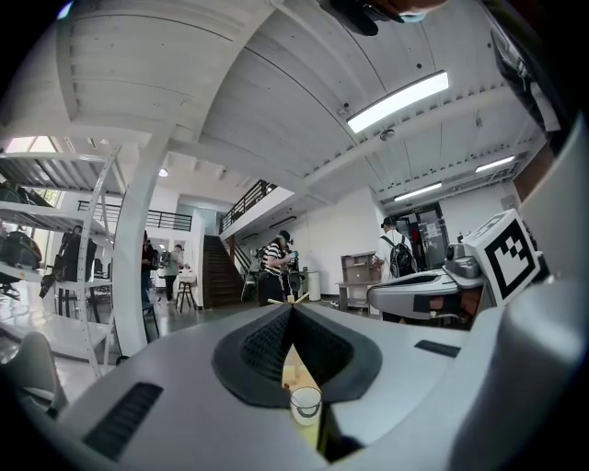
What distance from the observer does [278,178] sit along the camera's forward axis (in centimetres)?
228.1

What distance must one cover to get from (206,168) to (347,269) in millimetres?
7647

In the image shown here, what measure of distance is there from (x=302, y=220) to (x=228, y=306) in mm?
3128

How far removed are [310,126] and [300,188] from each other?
3.927 ft

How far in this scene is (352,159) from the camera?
1942 mm

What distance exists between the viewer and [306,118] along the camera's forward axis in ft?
4.64

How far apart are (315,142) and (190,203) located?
24.719 ft

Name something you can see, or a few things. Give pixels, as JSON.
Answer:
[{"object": "cup", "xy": [305, 403]}]

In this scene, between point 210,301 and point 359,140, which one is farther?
point 210,301

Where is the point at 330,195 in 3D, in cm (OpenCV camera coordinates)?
(97.3, -101.4, 329.7)

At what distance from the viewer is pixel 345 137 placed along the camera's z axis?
67.36 inches

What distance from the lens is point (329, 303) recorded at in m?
2.98

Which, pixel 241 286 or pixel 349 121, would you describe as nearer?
pixel 349 121

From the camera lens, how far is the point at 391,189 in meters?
3.11

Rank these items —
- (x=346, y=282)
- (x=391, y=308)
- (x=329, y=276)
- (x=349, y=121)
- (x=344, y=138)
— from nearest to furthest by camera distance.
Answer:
(x=391, y=308) → (x=349, y=121) → (x=344, y=138) → (x=346, y=282) → (x=329, y=276)

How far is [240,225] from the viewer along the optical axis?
468.5 centimetres

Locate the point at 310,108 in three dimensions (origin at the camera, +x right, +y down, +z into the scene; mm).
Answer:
(223, -1508, 1277)

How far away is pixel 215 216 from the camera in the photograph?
7.42 metres
